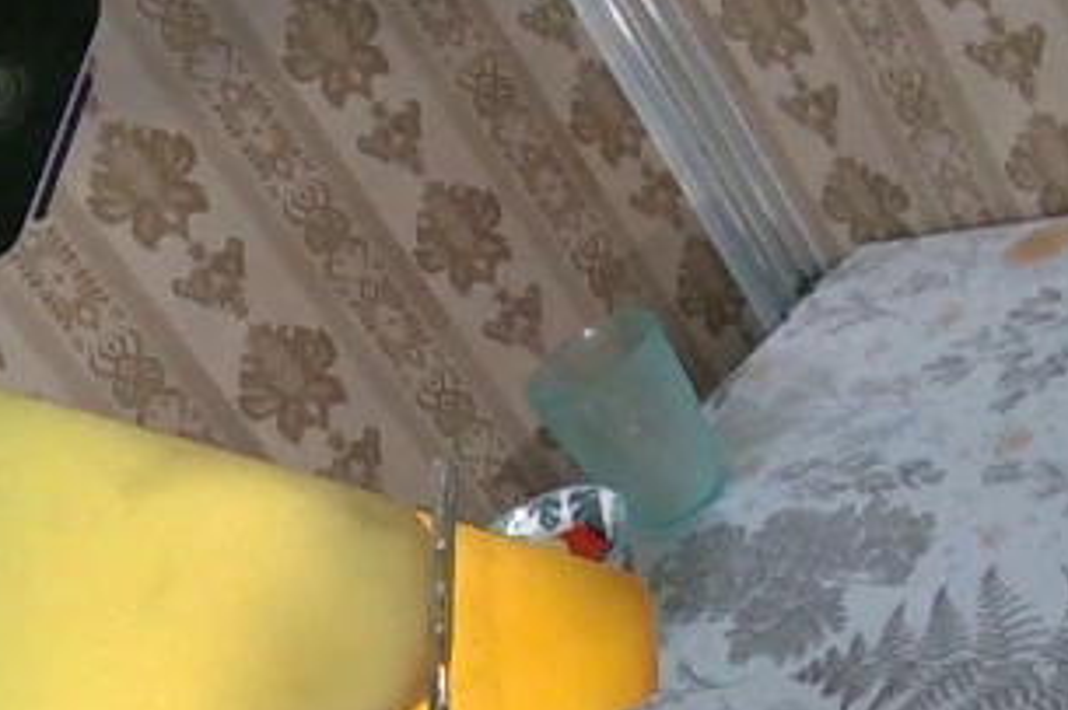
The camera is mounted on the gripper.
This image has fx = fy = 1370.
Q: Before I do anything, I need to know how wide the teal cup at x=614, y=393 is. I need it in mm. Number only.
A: 66
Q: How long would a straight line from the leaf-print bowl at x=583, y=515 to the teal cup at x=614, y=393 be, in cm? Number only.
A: 6.2
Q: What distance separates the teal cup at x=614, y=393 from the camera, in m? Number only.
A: 0.669
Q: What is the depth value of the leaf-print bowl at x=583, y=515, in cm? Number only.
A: 66.8
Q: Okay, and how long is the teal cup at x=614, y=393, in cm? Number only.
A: 11.4
